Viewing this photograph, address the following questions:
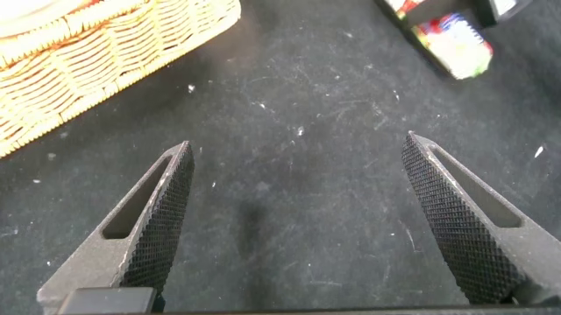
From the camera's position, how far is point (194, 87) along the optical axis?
21.7 centimetres

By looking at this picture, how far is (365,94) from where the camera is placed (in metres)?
0.245

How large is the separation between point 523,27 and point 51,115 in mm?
469

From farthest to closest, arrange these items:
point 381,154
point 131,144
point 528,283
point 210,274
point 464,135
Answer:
point 464,135 → point 381,154 → point 131,144 → point 210,274 → point 528,283

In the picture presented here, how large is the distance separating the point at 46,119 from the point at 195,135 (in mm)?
92

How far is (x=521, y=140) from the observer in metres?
0.259

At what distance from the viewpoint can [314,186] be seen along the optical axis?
0.205 meters

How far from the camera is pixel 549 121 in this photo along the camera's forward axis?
0.275 m

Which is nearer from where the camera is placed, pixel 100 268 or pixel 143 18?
pixel 100 268

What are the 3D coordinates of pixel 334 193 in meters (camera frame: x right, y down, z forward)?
(0.043, 0.027, 0.205)

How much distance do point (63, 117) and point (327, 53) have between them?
8.28 inches

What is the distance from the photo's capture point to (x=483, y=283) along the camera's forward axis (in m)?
0.076

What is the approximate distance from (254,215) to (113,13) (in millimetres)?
145

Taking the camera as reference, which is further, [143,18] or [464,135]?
[464,135]

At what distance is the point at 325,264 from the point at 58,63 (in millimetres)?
199

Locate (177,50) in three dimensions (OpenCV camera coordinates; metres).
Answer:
(-0.075, -0.082, 0.218)

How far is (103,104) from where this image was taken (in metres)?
0.199

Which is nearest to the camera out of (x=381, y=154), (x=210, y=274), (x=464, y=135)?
(x=210, y=274)

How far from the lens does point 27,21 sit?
132mm

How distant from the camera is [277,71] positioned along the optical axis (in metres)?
0.237

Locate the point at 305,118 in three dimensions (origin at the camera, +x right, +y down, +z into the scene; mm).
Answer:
(24, -30, 225)

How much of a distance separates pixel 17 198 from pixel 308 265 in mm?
183

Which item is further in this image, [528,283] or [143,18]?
[143,18]
